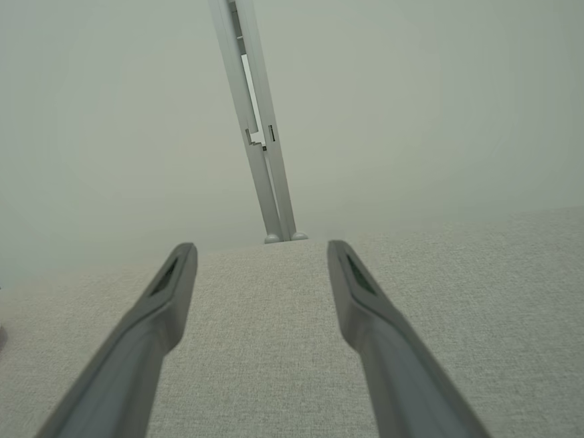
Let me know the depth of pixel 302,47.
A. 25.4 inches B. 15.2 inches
A

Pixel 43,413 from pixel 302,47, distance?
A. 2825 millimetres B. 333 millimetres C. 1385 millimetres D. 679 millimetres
D

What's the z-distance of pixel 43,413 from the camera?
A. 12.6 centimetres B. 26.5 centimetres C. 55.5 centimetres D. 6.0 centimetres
B

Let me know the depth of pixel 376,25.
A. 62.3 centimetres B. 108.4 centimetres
A

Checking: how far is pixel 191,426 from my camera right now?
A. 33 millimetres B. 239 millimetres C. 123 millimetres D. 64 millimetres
B

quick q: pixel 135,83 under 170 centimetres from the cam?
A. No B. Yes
B

